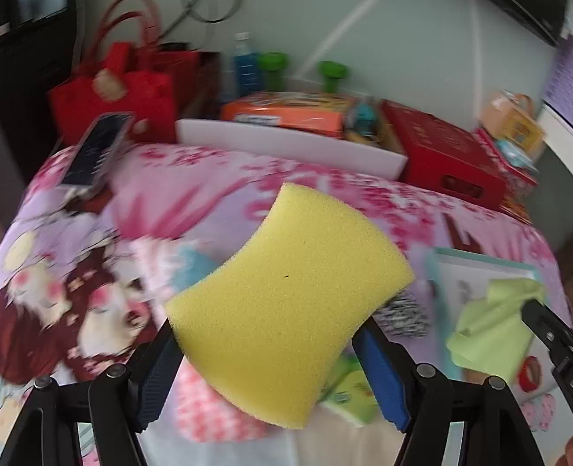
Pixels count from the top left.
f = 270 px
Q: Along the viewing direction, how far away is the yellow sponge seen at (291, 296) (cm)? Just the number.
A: 10.2
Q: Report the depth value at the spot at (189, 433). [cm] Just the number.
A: 16.3
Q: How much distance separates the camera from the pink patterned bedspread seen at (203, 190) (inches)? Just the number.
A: 13.7
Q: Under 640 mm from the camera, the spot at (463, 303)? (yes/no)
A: Yes
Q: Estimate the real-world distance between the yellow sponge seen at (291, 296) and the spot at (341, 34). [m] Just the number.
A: 0.678
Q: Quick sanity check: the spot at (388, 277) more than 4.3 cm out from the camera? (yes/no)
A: Yes
